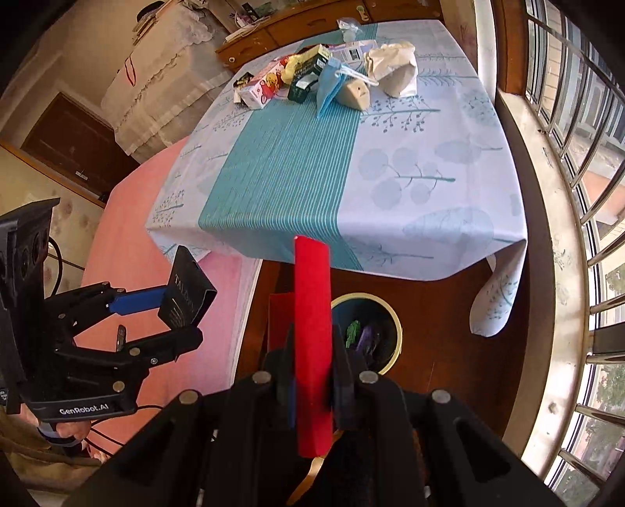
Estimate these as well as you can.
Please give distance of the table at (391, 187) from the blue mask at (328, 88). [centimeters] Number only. 16.7
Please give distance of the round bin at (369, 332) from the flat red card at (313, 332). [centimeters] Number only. 70.9
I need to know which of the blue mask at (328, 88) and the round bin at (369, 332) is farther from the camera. round bin
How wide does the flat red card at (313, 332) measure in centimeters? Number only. 1.4
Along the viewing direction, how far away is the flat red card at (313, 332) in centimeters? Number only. 8.4
